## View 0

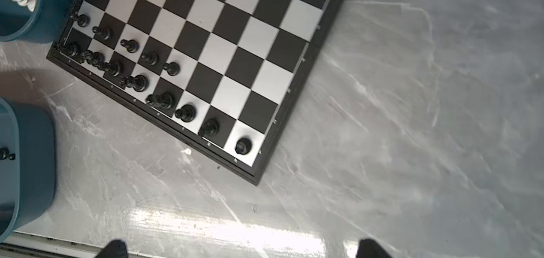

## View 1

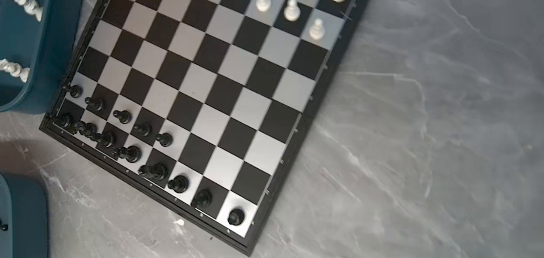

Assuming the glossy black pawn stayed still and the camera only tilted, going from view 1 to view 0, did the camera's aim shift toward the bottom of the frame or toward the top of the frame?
toward the bottom of the frame
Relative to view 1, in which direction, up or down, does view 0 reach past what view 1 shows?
down
